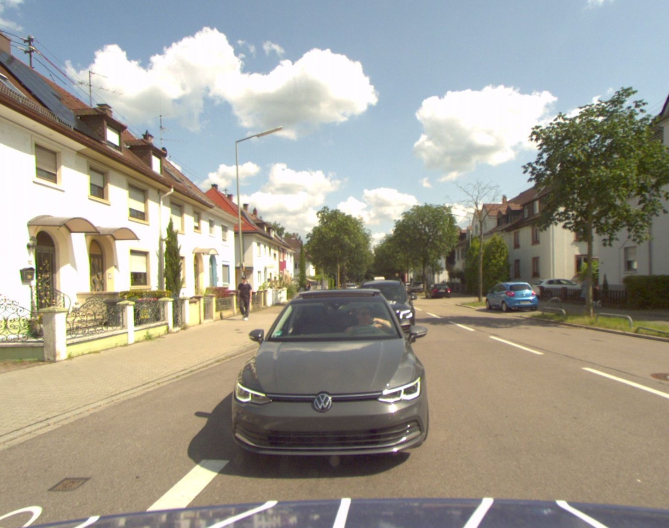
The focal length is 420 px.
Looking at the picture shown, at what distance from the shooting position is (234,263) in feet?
109

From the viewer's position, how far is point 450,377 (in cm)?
708

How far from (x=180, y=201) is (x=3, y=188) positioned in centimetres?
1149

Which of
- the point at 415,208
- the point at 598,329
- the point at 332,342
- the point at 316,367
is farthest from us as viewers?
the point at 415,208

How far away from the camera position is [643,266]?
23.6 metres

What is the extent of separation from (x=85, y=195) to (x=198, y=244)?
1047 centimetres

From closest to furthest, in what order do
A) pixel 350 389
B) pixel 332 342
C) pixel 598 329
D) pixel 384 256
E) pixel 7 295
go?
pixel 350 389
pixel 332 342
pixel 7 295
pixel 598 329
pixel 384 256

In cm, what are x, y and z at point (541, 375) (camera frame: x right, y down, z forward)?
(352, 190, 690)

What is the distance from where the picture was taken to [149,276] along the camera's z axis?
19.6 metres

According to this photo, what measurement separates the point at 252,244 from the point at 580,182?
3055cm

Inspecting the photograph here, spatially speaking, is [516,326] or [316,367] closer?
[316,367]

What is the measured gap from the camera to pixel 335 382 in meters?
3.56

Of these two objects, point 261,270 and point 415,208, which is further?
point 415,208

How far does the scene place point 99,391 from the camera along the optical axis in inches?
261

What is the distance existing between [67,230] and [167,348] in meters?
6.70

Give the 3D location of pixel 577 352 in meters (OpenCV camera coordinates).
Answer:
(5.47, 2.01, 9.18)

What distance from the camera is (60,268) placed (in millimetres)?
13943

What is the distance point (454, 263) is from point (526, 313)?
42.9 m

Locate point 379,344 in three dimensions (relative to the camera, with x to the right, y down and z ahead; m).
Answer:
(0.57, 1.04, 5.29)

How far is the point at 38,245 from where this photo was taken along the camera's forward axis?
13.4 metres

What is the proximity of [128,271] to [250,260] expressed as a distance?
21955mm

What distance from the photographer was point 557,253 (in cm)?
3514

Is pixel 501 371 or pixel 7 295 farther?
pixel 7 295
